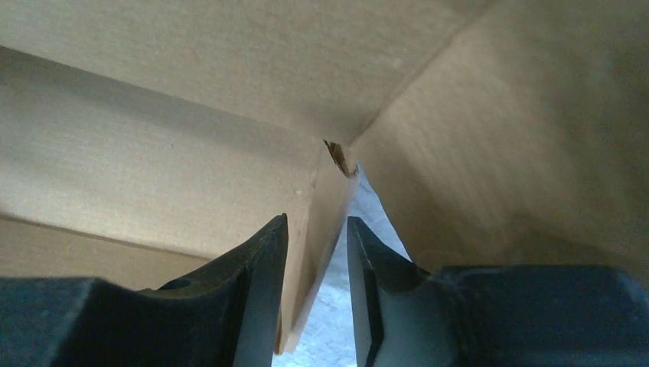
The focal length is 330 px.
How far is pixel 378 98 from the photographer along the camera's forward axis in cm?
8.7

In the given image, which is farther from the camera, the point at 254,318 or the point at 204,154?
the point at 204,154

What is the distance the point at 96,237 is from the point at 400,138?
17.8 cm

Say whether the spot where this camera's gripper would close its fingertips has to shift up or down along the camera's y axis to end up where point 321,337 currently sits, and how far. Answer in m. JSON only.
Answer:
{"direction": "down", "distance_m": 0.079}

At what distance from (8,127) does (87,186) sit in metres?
0.040

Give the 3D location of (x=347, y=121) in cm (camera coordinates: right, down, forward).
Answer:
(0.5, -1.8, 9.7)

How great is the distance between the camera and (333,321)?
0.201 meters

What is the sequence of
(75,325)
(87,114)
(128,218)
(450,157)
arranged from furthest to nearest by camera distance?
(128,218)
(87,114)
(450,157)
(75,325)

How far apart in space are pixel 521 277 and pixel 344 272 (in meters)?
0.161

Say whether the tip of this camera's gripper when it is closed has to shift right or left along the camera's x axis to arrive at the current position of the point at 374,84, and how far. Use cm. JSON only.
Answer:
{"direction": "right", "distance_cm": 1.7}

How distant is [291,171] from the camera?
16.4 centimetres

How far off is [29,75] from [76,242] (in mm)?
86

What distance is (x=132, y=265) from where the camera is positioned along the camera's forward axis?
17.5cm

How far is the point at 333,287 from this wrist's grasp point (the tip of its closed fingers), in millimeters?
61

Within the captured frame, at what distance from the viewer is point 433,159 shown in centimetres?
7.9

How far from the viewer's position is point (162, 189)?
0.166 meters

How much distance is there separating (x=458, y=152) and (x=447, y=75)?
17mm

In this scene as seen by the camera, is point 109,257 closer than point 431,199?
No

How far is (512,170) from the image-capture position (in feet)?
0.210

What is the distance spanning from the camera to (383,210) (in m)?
0.172

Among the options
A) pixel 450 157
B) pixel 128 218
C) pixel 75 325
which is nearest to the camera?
pixel 75 325

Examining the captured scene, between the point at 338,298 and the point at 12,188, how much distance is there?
0.588 ft

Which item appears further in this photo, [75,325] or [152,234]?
[152,234]

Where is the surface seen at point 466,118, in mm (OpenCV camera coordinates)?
(29, -14, 70)

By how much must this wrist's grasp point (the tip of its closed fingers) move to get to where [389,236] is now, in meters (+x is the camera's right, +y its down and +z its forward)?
(0.038, 0.011, 0.029)

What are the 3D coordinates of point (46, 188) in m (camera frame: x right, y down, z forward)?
(-0.143, 0.003, 0.165)

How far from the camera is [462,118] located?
0.233ft
